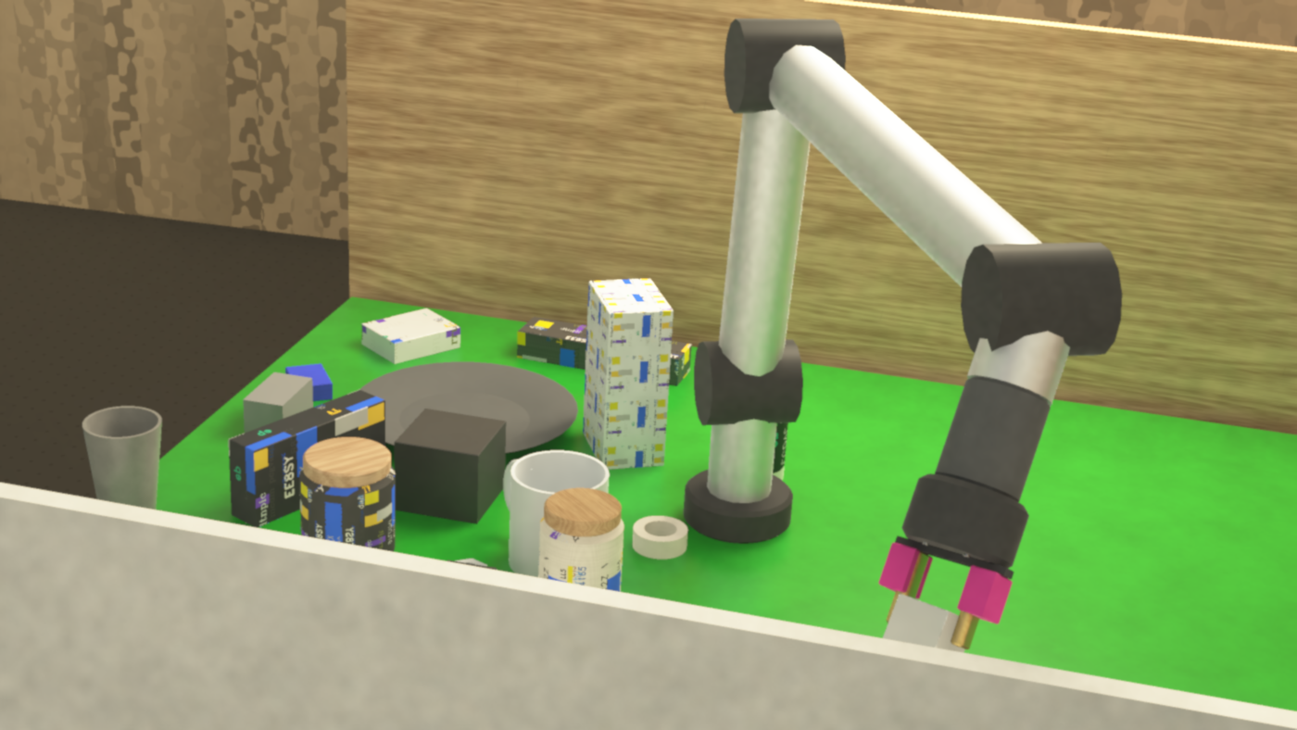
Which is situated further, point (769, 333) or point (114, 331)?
point (114, 331)

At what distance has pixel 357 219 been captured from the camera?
235.7 cm

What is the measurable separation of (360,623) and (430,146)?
3.593 feet

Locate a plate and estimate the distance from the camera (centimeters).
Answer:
(478, 395), 210.6 centimeters

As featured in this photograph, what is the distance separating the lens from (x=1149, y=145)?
207.2 cm

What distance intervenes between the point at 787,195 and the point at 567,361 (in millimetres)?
586

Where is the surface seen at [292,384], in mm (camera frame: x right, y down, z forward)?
(-386, 22, 2014)

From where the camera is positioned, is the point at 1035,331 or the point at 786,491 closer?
the point at 1035,331

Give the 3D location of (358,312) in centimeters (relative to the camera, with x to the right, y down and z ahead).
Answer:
(-36.4, -6.6, 232.8)

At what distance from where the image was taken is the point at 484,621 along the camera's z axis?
1.271 metres

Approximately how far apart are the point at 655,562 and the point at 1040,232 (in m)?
0.668

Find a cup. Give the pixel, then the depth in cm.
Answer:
(124, 454), 174.8 cm

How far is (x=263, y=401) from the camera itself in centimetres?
197.0

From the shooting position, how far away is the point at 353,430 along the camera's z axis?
6.123ft

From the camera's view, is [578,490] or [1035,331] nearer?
[1035,331]

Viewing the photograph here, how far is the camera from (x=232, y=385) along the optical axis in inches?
154.36

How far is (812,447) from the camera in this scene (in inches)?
80.01

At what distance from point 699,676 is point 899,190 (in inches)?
16.89

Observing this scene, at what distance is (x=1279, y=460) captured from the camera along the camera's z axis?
206.3 cm
